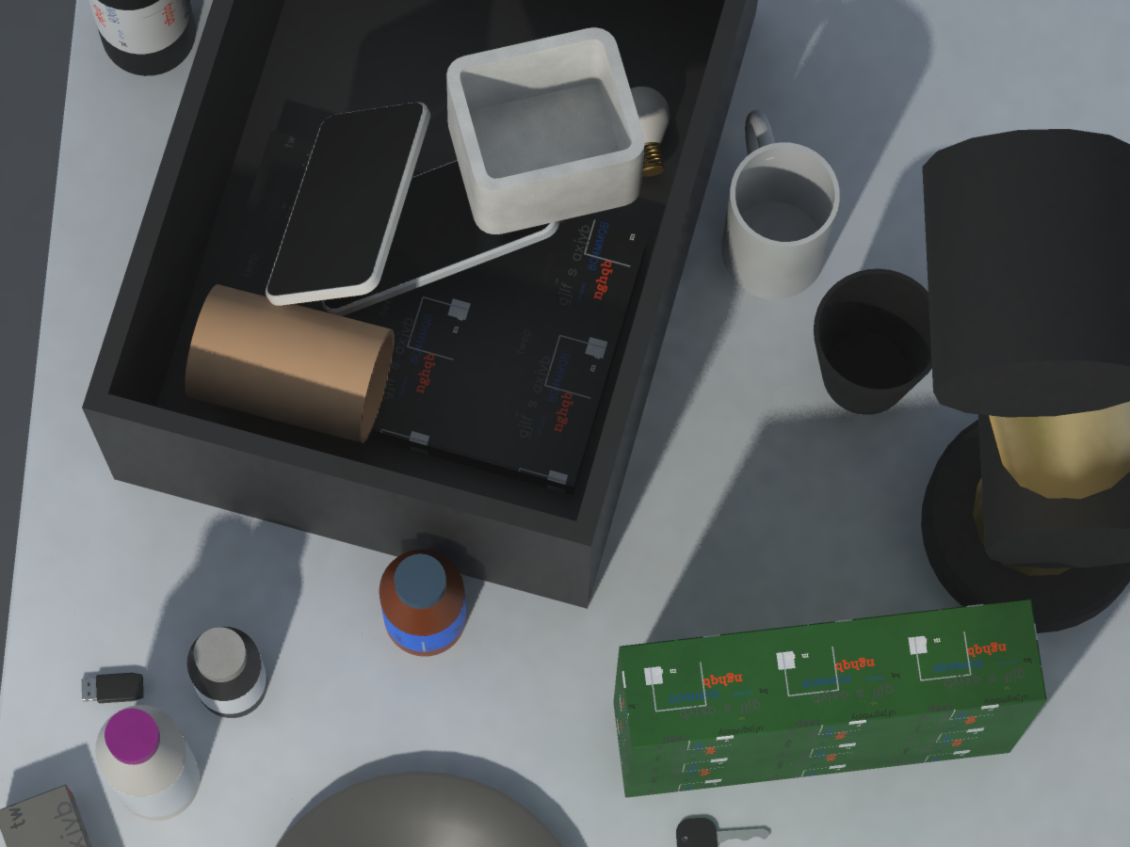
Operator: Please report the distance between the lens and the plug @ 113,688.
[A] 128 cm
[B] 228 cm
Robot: [B]
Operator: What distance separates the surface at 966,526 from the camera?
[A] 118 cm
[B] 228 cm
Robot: [B]
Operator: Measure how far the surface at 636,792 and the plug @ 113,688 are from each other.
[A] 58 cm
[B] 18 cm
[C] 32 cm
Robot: [C]
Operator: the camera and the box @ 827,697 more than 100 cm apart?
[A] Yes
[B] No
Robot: [A]
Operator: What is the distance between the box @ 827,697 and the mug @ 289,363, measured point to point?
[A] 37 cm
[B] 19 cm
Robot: [A]
